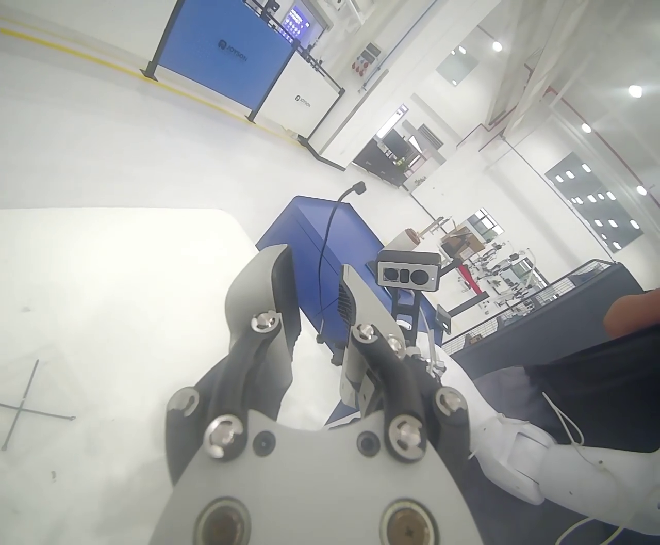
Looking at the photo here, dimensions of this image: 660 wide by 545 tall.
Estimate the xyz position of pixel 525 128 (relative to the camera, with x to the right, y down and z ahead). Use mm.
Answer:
(4874, -3418, 5522)

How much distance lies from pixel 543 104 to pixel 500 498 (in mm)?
8130

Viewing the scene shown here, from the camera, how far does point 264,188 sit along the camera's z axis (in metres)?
2.46

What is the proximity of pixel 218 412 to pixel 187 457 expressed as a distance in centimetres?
1.2

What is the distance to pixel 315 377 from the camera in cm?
56.1

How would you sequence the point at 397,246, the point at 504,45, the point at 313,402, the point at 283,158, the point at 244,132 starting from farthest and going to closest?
the point at 504,45 > the point at 283,158 > the point at 244,132 > the point at 397,246 > the point at 313,402

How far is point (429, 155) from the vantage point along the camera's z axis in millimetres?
5988

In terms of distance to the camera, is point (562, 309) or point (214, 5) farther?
point (214, 5)

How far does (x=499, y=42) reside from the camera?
4400mm

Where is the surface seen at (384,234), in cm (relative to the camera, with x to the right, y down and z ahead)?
(103.1, -61.7, 400.5)

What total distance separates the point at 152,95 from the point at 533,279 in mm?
7362

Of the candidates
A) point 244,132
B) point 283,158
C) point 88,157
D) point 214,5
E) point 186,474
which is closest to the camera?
point 186,474

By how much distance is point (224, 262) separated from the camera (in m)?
0.59

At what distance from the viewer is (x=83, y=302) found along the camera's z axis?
0.35 meters

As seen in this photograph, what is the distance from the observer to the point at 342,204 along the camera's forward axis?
100.9cm

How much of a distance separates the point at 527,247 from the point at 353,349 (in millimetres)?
7406

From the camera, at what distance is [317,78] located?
3474 millimetres

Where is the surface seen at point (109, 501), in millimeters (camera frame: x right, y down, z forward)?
(-235, 255, 243)

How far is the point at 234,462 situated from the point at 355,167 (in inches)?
240.24

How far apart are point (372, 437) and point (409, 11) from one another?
5.07m

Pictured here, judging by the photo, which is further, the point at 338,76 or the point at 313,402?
the point at 338,76

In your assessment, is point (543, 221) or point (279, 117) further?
point (543, 221)

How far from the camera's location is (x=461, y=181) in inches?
242.00
